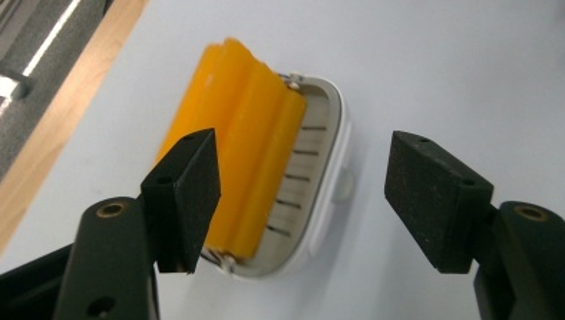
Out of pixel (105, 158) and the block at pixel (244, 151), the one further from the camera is pixel (105, 158).
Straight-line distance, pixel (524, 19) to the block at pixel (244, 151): 0.243m.
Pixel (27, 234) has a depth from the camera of 0.252m.
